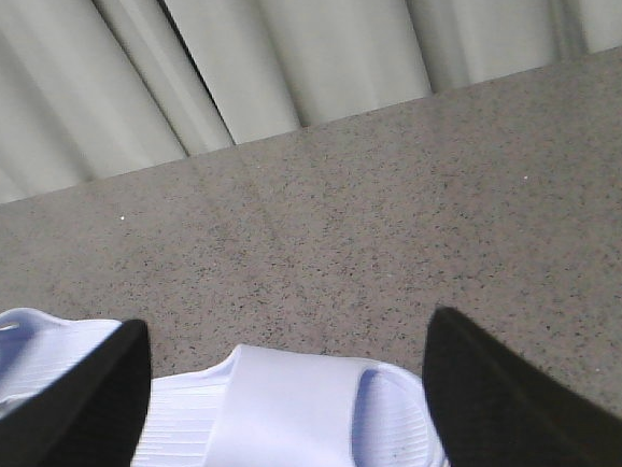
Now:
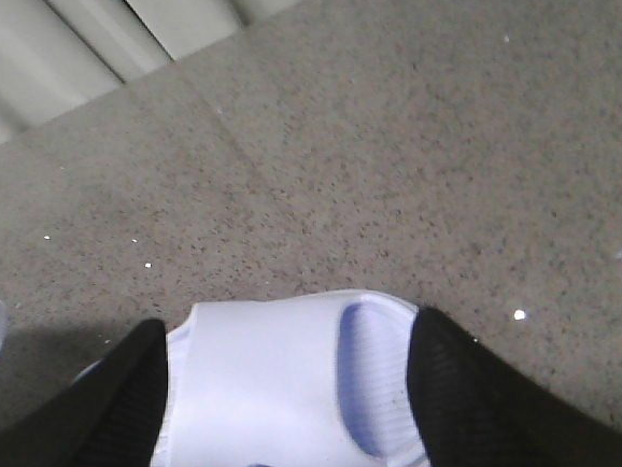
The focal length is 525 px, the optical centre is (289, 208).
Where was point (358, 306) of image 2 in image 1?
[375, 373]
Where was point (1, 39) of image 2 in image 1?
[96, 102]
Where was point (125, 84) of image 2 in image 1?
[189, 157]
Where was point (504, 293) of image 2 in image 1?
hidden
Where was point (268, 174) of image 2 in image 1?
[307, 253]
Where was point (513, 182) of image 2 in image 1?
[518, 295]
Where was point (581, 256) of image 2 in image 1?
[566, 364]
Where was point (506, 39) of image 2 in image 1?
[525, 177]
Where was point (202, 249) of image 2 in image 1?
[241, 306]
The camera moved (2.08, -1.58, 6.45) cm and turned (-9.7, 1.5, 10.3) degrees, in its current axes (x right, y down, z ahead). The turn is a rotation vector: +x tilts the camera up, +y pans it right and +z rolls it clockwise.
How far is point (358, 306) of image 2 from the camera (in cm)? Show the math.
Match in image 1: (375, 373)
Lens distortion: small
Corrected for the turn = (375, 373) rotated by (9.7, -1.5, -10.3) degrees = (377, 264)
Disparity in y = 264 − 306 = -42 px
Pixels from centre = 264 − 208 = 56 px
Depth = (focal length × move down − pixels from centre × move ahead) / disparity = (525 × (-1.58) − 56 × 6.45) / (-42) = (-829.5 − 361.2) / (-42) = -1190.7 / (-42) = 28.4 cm
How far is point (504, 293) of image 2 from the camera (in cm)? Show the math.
Match in image 1: hidden, so can't triangulate
Depth by eye ≈ 26.3 cm
